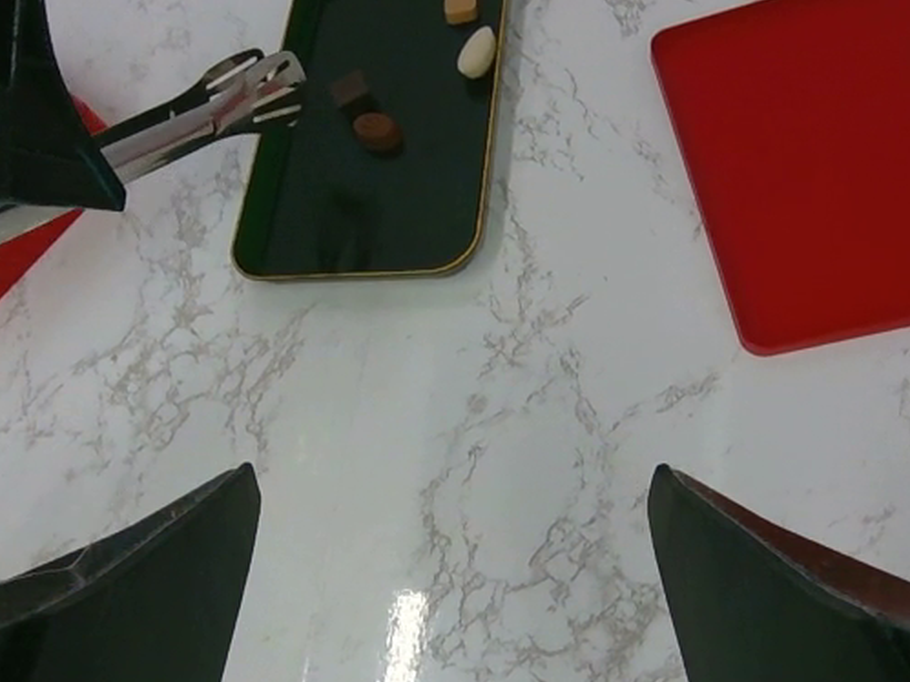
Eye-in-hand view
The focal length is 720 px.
From the hand's current position, the tray seen at (859, 112) is to the right.
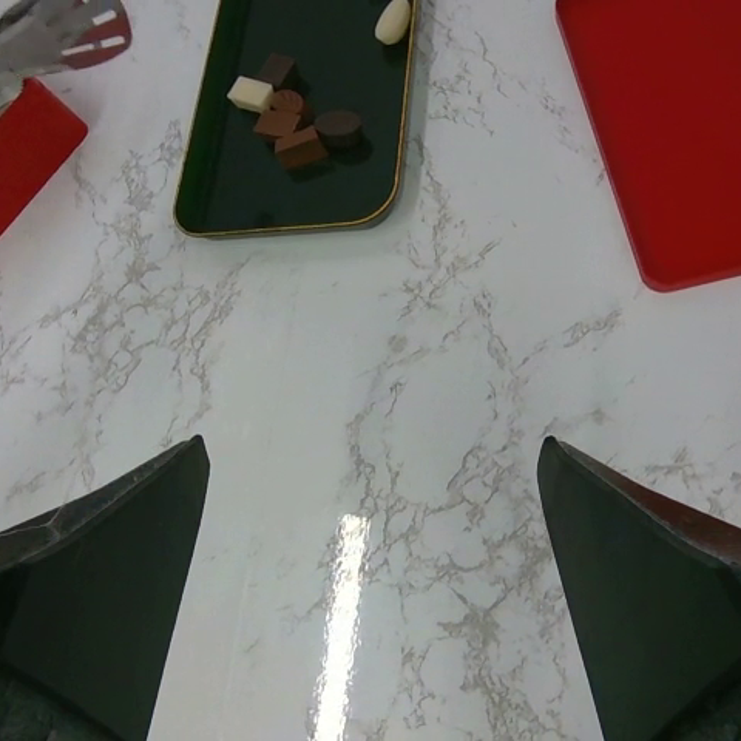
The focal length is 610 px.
From the hand's current position, the dark chocolate seen at (340, 127) is to the left.
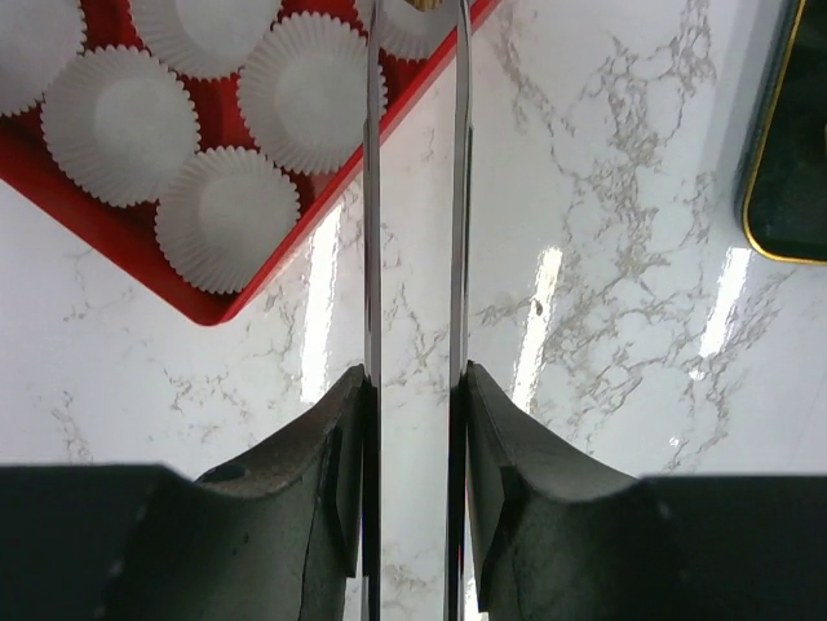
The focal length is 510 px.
From the hand's current position, the white paper cup seen at (303, 84) is to the left.
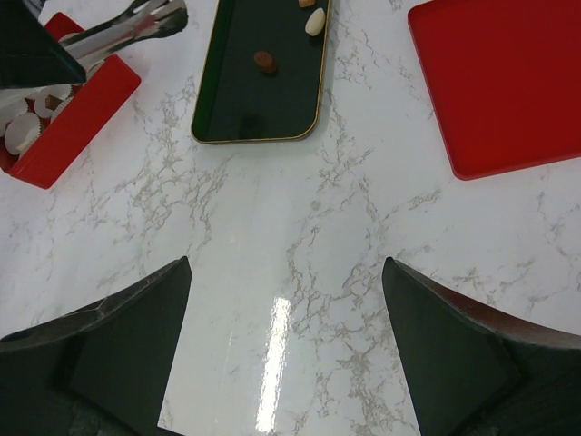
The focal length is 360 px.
From the hand's current position, the tray seen at (242, 104) is to the left.
